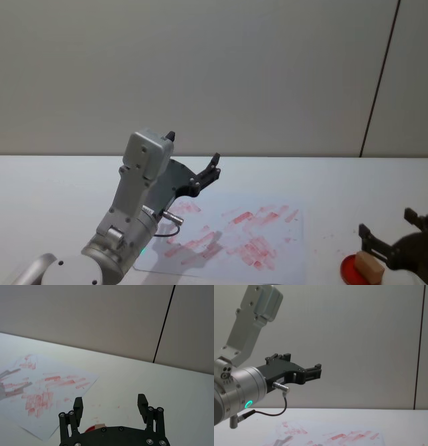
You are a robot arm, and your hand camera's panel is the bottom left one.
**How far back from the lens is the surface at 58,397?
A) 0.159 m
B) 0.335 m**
B) 0.335 m

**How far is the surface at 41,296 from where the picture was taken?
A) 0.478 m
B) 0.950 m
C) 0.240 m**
A) 0.478 m

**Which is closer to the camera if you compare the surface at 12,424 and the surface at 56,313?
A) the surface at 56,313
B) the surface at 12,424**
B) the surface at 12,424

